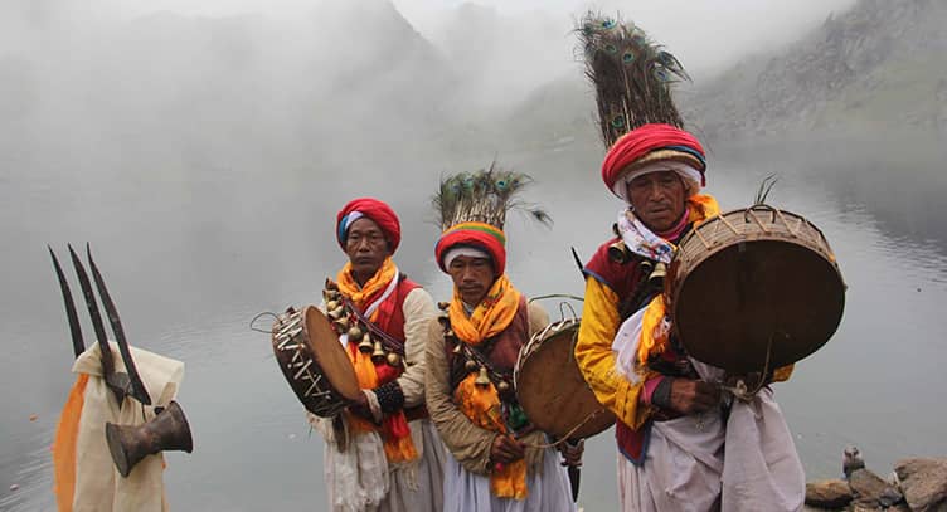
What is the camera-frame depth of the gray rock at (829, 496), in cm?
403.9
